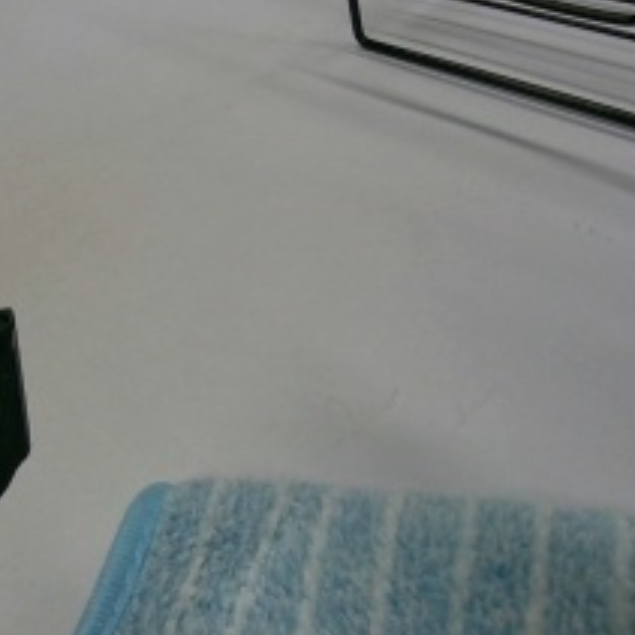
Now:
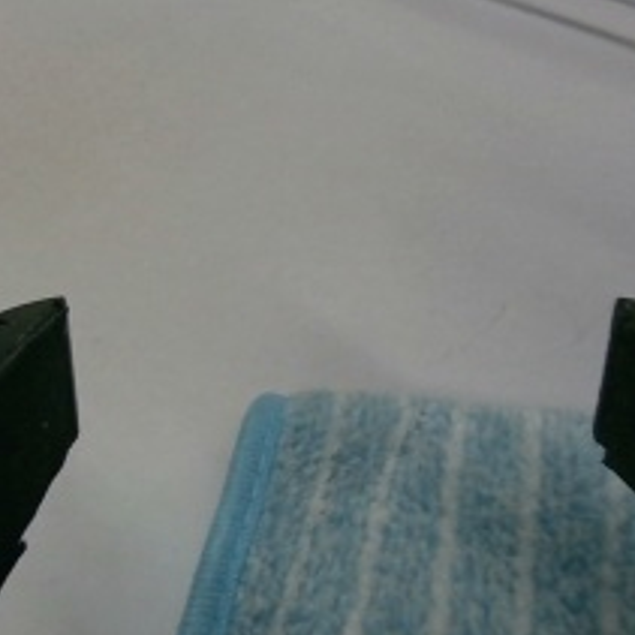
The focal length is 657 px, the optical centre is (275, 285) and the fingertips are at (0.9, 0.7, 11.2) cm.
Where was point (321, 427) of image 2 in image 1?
[196, 515]
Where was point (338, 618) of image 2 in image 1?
out of view
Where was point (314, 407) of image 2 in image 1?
[192, 496]
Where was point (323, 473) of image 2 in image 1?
[196, 560]
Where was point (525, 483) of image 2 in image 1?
[379, 565]
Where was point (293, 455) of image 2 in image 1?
[167, 543]
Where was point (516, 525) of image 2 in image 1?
[368, 607]
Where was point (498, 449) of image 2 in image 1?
[357, 533]
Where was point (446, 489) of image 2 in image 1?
[308, 572]
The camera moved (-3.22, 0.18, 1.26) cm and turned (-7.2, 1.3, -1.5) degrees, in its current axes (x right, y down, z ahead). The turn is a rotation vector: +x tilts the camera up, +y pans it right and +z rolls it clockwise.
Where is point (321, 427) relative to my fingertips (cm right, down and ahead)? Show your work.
Same point in image 1: (196, 515)
Lens distortion: small
Corrected for the turn = (196, 515) rotated by (7.2, -1.3, 1.5) degrees = (179, 424)
Shift in x = 179 − 321 = -142 px
Pixels from centre = 179 − 275 = -96 px
Depth = (focal length × move right − pixels from centre × move ahead) / shift = (657 × (-3.22) − (-96) × 1.26) / (-142) = (-2115.54 − (-120.96)) / (-142) = -1994.58 / (-142) = 14.0 cm
Right of the camera = (x − centre x) × depth / focal length = (321 − 275) × 14.0 / 657 = 1.0 cm
Down from the camera = (y − centre y) × depth / focal length = (427 − 285) × 14.0 / 657 = 3.0 cm
Offset = (right, down, depth) − fingertips = (1.0, 3.0, 14.0) − (0.9, 0.7, 11.2) = (0.1, 2.3, 2.8) cm
Between the fingers? no
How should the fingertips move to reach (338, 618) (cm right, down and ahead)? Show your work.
Same point in image 1: out of view, so can't triangulate
Estimated depth ≈ 12.1 cm
Right of the camera = (x − centre x) × depth / focal length = (338 − 275) × 12.1 / 657 = 1.2 cm
Down from the camera = (y − centre y) × depth / focal length = (618 − 285) × 12.1 / 657 = 6.1 cm
Offset = (right, down, depth) − fingertips = (1.2, 6.1, 12.1) − (0.9, 0.7, 11.2) = (0.3, 5.4, 0.9) cm
Between the fingers? no
